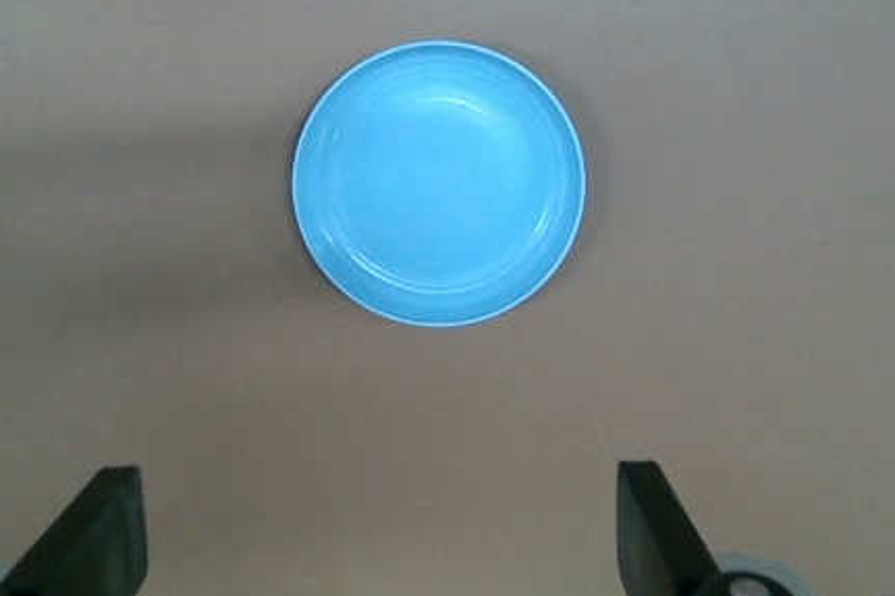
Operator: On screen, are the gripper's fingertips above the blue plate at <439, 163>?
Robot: no
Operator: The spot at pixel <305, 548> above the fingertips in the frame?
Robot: no
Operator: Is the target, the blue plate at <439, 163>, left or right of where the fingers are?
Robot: right
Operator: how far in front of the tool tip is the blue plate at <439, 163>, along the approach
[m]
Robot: ~0.398 m
